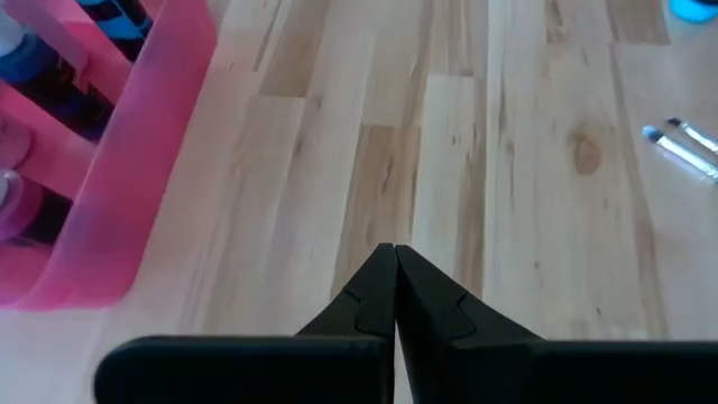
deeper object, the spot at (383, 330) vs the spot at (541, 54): spot at (541, 54)
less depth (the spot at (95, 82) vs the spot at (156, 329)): spot at (156, 329)
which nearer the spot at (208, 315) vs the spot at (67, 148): spot at (208, 315)
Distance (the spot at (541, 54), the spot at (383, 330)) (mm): 284
